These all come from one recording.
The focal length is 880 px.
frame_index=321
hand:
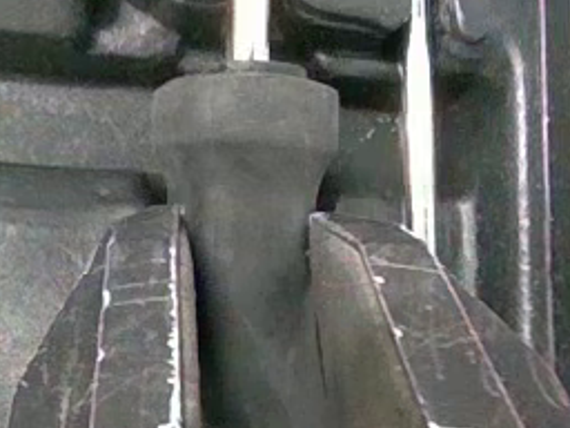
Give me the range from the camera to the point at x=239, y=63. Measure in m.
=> 0.104 m.
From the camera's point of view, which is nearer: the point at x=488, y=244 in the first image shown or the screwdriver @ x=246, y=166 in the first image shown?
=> The screwdriver @ x=246, y=166 in the first image shown.
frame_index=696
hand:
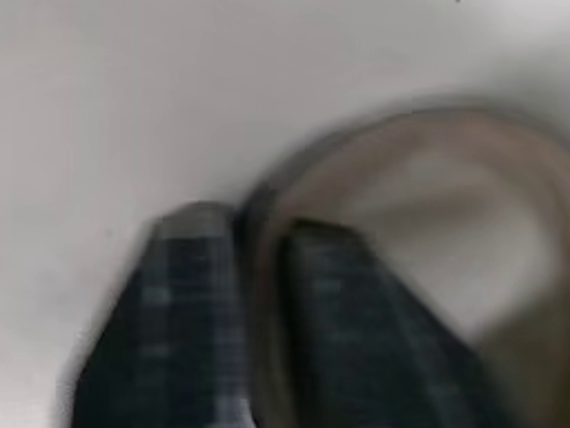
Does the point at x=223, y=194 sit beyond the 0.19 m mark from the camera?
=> Nope.
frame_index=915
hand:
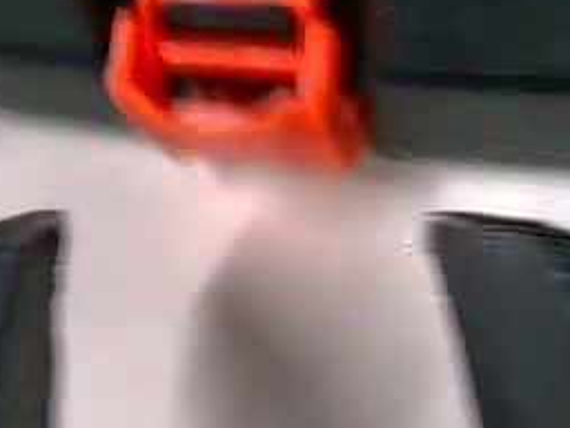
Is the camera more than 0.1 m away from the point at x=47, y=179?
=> Yep.
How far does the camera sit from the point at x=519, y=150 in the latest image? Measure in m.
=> 0.131 m.
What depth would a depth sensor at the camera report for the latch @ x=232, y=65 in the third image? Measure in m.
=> 0.114 m.
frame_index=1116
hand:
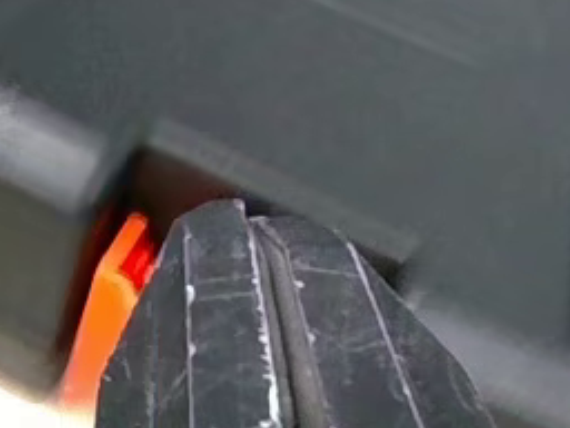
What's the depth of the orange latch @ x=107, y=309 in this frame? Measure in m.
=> 0.114 m.
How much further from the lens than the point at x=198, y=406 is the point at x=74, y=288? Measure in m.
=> 0.055 m.
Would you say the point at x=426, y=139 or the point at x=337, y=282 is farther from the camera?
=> The point at x=426, y=139.
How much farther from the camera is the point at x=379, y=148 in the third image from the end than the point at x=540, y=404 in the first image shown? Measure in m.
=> 0.050 m.
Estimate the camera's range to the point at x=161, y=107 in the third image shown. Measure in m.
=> 0.116 m.
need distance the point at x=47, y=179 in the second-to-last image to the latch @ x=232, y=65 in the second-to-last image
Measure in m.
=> 0.049 m.
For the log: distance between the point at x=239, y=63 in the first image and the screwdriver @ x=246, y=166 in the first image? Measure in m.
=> 0.013 m.
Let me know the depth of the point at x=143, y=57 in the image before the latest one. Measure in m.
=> 0.113 m.
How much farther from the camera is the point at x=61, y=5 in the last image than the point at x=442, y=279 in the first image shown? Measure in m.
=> 0.036 m.
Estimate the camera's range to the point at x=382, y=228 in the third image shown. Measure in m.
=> 0.140 m.
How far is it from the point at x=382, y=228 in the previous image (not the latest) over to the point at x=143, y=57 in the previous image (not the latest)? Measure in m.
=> 0.049 m.
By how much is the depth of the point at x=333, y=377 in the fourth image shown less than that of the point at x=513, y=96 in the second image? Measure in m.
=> 0.045 m.
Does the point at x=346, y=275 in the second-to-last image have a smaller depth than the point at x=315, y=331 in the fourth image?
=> Nope.
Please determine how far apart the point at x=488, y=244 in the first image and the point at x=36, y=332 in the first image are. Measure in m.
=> 0.064 m.
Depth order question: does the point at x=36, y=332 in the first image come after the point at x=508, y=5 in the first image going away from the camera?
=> Nope.
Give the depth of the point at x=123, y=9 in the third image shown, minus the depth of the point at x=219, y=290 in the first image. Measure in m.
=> 0.026 m.
